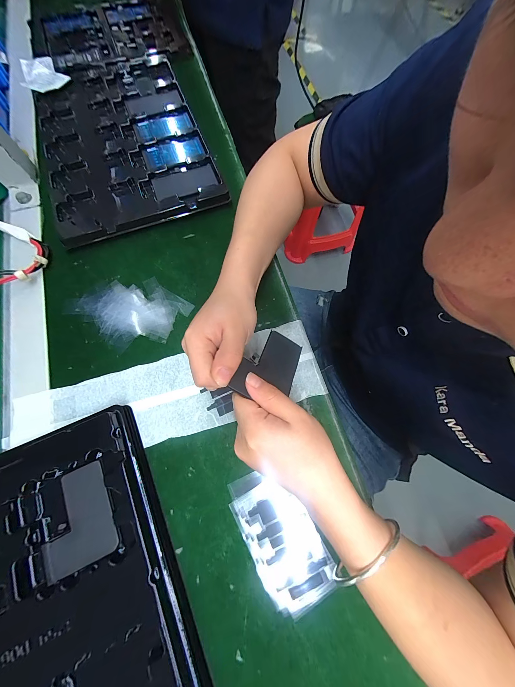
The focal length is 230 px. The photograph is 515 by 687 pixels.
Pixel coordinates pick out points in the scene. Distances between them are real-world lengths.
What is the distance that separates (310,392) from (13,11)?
0.87 metres

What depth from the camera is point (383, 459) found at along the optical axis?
44.6 centimetres

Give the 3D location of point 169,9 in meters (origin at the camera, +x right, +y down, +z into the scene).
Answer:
(-0.171, -0.646, 0.452)

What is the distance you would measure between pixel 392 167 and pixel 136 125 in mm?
379

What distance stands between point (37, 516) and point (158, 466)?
0.10m

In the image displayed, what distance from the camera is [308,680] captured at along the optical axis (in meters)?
0.20

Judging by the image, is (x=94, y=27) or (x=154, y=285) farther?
(x=94, y=27)

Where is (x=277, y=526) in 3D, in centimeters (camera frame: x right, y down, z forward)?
(2.0, 17.8, 22.6)

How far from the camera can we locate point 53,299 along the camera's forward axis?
29.3cm

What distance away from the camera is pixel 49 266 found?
30.2cm

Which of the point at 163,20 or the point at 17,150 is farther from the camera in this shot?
the point at 163,20

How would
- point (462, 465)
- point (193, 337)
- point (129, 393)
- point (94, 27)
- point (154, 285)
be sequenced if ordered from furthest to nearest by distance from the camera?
point (94, 27)
point (154, 285)
point (129, 393)
point (462, 465)
point (193, 337)

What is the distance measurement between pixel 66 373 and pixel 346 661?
0.39m

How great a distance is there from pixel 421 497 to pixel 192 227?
130.1 cm

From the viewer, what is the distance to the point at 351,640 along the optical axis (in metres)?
0.21

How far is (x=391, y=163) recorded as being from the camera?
0.677 ft

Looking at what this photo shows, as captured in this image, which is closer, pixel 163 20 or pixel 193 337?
pixel 193 337

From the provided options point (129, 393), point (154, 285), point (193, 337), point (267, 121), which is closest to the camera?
point (193, 337)

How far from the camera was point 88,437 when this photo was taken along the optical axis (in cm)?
21.9

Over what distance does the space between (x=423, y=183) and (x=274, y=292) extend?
0.17m

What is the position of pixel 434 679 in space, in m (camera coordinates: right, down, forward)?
(0.118, 0.224, 0.155)

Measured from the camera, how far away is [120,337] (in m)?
0.28

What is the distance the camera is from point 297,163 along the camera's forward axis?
27.0 centimetres
